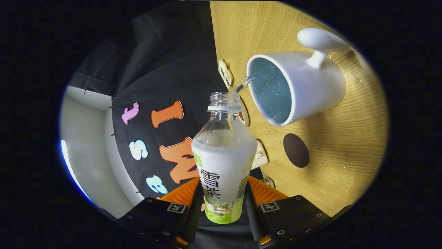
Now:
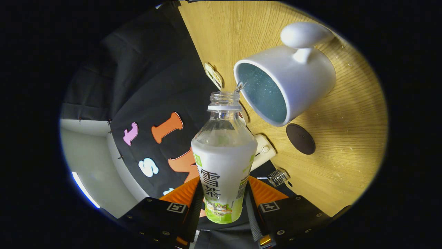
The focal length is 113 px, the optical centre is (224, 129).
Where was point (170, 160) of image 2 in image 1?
[161, 147]
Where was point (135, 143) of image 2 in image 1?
[132, 123]
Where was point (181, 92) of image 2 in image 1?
[189, 83]
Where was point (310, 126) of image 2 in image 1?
[308, 139]
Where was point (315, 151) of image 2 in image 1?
[307, 165]
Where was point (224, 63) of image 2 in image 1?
[239, 62]
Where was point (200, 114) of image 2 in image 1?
[201, 110]
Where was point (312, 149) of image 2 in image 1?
[305, 163]
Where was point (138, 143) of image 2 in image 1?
[135, 123]
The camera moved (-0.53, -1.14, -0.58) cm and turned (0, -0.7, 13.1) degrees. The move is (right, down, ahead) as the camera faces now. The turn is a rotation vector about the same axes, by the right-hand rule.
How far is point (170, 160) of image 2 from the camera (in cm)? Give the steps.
Same point in image 1: (161, 147)
Lens distortion: too large to triangulate
Depth ≈ 72.9 cm
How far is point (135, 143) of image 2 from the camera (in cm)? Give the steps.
Same point in image 1: (132, 123)
Lens distortion: too large to triangulate
Depth ≈ 77.9 cm
